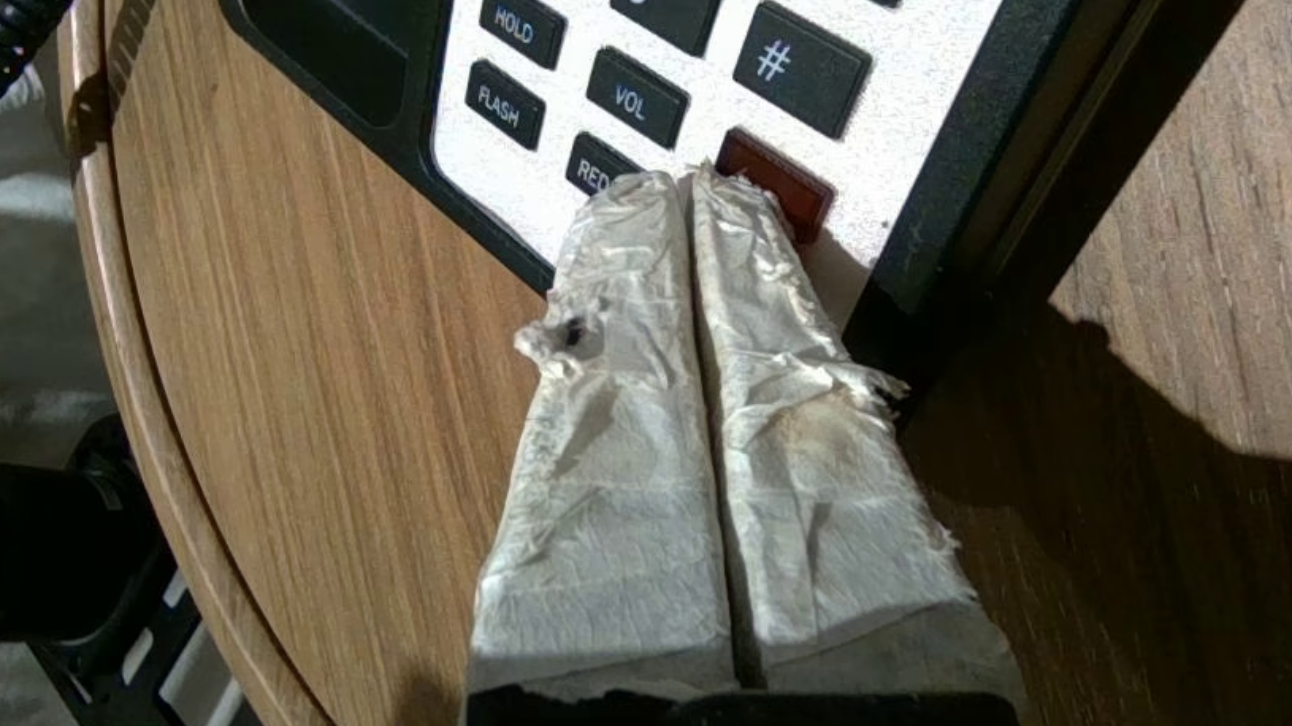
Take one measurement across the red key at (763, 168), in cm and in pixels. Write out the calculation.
True size ~ 1.6 cm
Edges: (728, 132), (823, 228)
Apparent size = sqrt((823 - 728)**2 + (228 - 132)**2) = 135 px
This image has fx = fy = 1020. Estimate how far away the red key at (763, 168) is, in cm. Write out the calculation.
Depth = focal length * true size / apparent size = 1020 * 1.6 / 135 = 12.1 cm
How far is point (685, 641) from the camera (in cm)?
7.1
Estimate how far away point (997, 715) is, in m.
0.064
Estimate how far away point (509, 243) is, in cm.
15.4
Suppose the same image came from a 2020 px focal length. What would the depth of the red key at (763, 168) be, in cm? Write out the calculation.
Depth = focal length * true size / apparent size = 2020 * 1.6 / 135 = 23.9 cm
